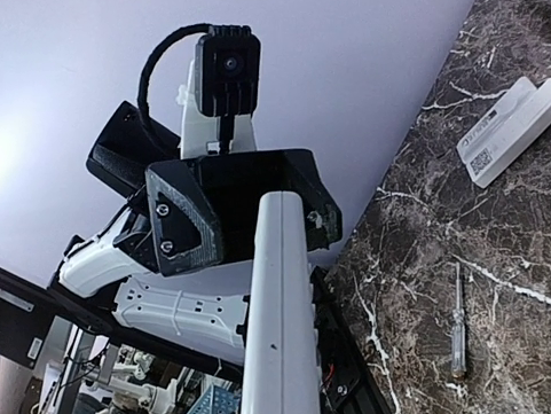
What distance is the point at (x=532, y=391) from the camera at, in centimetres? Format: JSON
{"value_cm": 24.7}

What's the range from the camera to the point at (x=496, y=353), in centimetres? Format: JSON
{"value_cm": 30.0}

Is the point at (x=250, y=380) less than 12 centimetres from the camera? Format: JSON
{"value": true}

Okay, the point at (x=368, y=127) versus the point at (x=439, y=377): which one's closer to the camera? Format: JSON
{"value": "point at (x=439, y=377)"}

